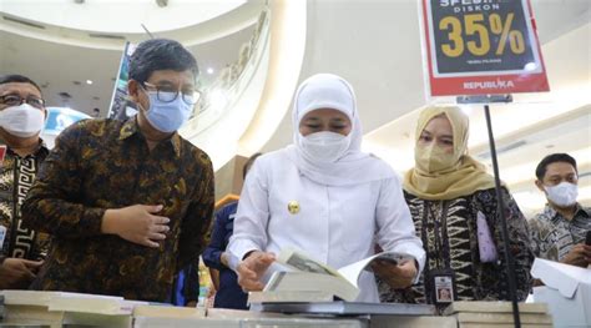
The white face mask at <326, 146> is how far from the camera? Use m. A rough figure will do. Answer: 1.8 meters
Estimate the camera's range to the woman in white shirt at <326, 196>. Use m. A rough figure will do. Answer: 1.7 meters
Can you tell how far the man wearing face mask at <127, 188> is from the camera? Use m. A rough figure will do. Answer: 1.8 meters
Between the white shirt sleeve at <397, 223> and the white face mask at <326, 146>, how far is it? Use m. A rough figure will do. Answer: 0.3 meters
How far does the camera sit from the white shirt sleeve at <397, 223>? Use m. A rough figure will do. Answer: 1.7 meters
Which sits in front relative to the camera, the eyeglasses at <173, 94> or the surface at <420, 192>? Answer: the eyeglasses at <173, 94>
